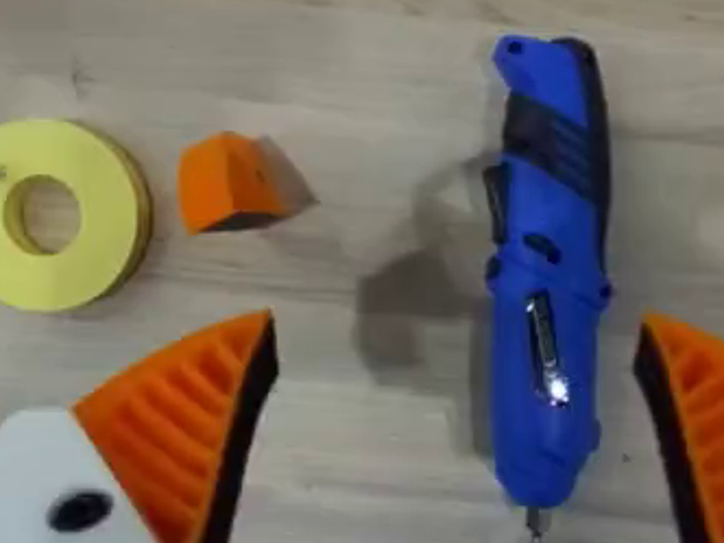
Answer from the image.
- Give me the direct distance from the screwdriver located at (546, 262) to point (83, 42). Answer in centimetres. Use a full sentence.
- The screwdriver located at (546, 262) and point (83, 42) are 24.0 cm apart.
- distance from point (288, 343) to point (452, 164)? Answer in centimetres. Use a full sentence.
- Measured point to point, point (288, 343) and point (452, 164) are 11.7 cm apart.
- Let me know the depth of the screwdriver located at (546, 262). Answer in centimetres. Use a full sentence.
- From the viewpoint of this photo, the screwdriver located at (546, 262) is 33.4 cm away.
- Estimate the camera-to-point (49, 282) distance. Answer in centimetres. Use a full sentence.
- The camera sees point (49, 282) at a depth of 38.6 cm.
